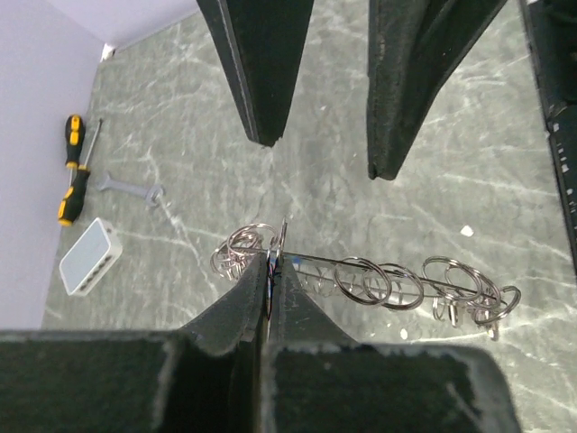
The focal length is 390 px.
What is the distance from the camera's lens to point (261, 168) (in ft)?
1.577

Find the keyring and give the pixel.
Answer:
(379, 281)

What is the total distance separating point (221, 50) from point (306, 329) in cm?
8.2

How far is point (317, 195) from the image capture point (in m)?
0.429

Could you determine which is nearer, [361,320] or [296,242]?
[361,320]

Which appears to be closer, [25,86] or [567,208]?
[567,208]

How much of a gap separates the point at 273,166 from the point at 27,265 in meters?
0.445

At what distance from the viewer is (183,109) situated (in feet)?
1.945

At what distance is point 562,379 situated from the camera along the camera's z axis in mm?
279

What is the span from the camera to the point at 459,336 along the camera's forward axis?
1.052 ft

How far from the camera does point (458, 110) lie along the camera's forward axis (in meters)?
0.377

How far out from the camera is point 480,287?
314 mm

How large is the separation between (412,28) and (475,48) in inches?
14.49

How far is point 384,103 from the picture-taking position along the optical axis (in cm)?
9.5

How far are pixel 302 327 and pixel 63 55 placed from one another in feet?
2.703

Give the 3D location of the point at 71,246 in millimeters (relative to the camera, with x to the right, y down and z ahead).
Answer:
(-353, 49, 633)

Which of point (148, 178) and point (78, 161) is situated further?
point (78, 161)

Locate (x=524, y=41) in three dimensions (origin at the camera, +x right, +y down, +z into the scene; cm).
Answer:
(22.4, -16.5, 36.5)
